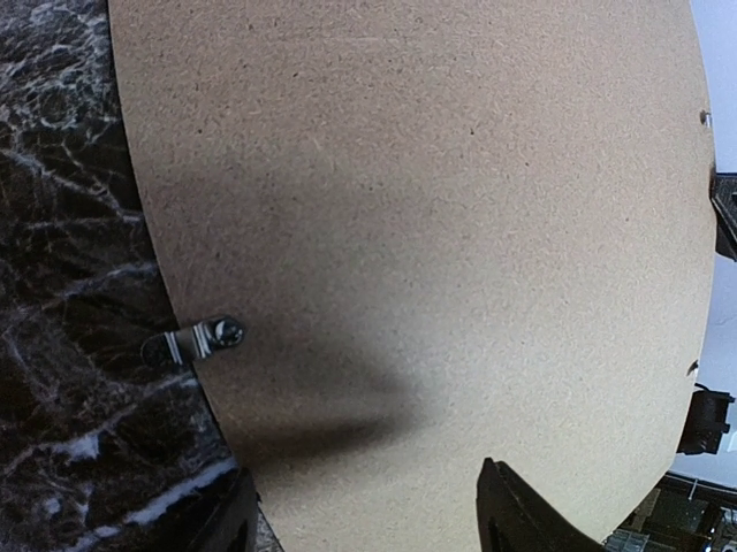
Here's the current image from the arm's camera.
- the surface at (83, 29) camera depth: 59mm
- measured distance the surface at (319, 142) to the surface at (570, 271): 104mm
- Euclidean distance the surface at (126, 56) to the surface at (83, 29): 13mm
